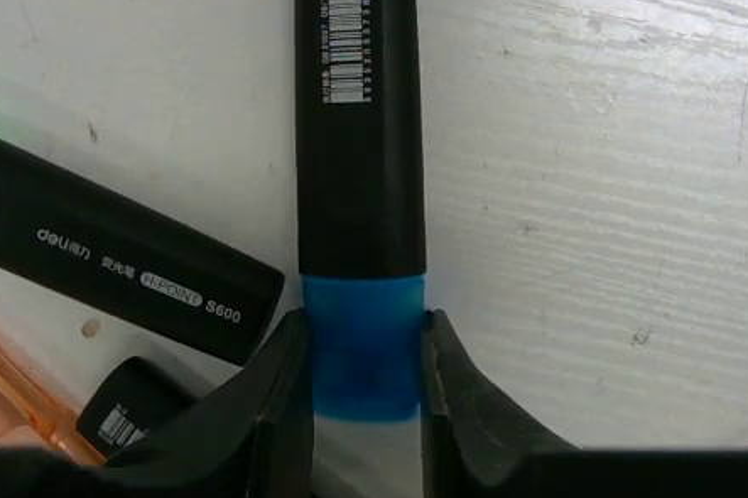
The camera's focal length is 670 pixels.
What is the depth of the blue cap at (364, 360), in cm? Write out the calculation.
True span ≈ 2.9 cm
Endpoints: (363, 281), (365, 420)
Span in pixels = √((365 - 363)² + (420 - 281)²) = 139 px
Distance from the camera = focal length · true span / span in pixels = 670 · 2.9 / 139 = 14.0 cm
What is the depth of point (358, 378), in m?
0.136
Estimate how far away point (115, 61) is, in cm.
15.0
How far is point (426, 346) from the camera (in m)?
0.120
